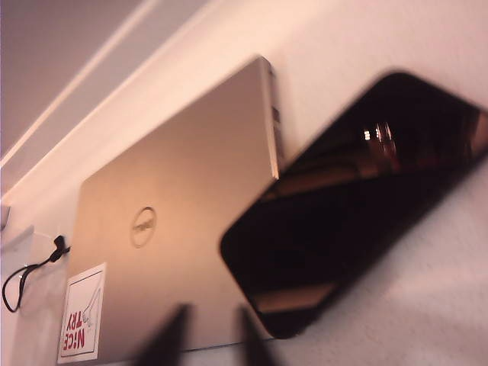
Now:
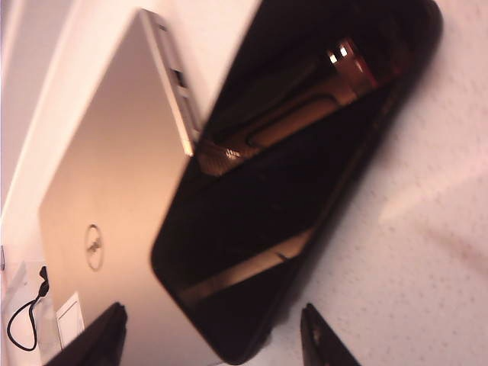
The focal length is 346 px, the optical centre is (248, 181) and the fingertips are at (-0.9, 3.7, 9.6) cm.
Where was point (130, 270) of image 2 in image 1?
[178, 252]
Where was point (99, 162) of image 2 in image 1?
[175, 158]
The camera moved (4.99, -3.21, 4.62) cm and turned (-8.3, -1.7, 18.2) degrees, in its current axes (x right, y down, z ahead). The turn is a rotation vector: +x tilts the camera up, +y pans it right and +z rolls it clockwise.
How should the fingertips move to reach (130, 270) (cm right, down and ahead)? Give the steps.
Match in image 1: (178, 252)
Lens distortion: small
Without the rotation = (178, 252) rotated by (8.3, 1.7, -18.2) degrees = (207, 218)
Parallax in x = 207 - 130 = 77 px
Pixels from centre = 207 - 248 = -41 px
Depth = (focal length · move right - pixels from centre · move ahead) / parallax = (346 · 4.99 - (-41) · 4.62) / 77 = (1726.54 - (-189.42)) / 77 = 1915.96 / 77 = 24.9 cm
Right of the camera = (x - centre x) · depth / focal length = (130 - 248) · 24.9 / 346 = -8.5 cm
Down from the camera = (y - centre y) · depth / focal length = (270 - 181) · 24.9 / 346 = 6.4 cm
From the fingertips = (right, down, depth) - fingertips = (-8.5, 6.4, 24.9) - (-0.9, 3.7, 9.6) = (-7.6, 2.7, 15.3) cm
Between the fingers? no
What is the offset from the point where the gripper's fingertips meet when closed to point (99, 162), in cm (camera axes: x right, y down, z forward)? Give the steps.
Match in image 1: (175, 158)
Lens distortion: small
Without the rotation = (175, 158) rotated by (8.3, 1.7, -18.2) degrees = (173, 131)
Parallax in x = 173 - 99 = 74 px
Pixels from centre = 173 - 248 = -75 px
Depth = (focal length · move right - pixels from centre · move ahead) / parallax = (346 · 4.99 - (-75) · 4.62) / 74 = (1726.54 - (-346.5)) / 74 = 2073.04 / 74 = 28.0 cm
Right of the camera = (x - centre x) · depth / focal length = (99 - 248) · 28.0 / 346 = -12.1 cm
Down from the camera = (y - centre y) · depth / focal length = (162 - 181) · 28.0 / 346 = -1.5 cm
From the fingertips = (right, down, depth) - fingertips = (-12.1, -1.5, 28.0) - (-0.9, 3.7, 9.6) = (-11.2, -5.2, 18.4) cm
Between the fingers? no
